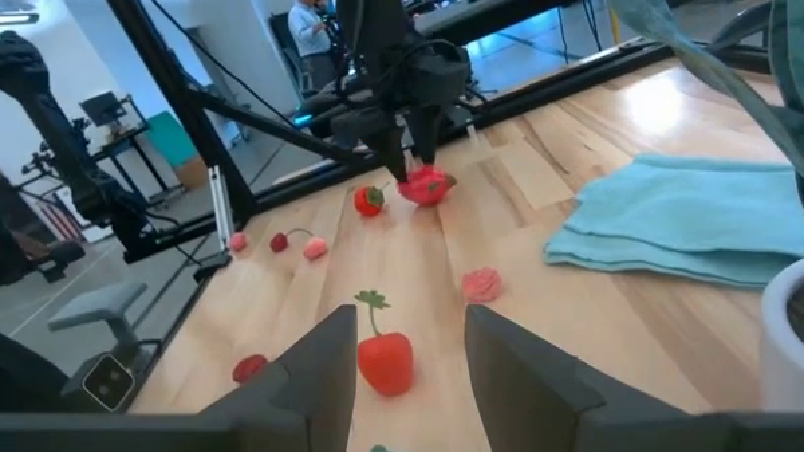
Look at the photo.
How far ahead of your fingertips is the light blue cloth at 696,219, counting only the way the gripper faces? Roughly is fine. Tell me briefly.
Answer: The light blue cloth at 696,219: 203 mm.
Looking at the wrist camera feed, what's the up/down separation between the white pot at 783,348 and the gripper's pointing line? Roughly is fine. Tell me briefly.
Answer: About 32 mm down.
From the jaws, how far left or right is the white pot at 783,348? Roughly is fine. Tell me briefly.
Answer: Best guess: 133 mm right.
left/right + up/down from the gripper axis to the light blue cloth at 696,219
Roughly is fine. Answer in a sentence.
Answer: The gripper should go 222 mm right and 37 mm down.
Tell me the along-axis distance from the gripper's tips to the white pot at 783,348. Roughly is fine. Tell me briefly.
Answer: Roughly 34 mm ahead of the tips.
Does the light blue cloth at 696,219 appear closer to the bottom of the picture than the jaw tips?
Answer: No.
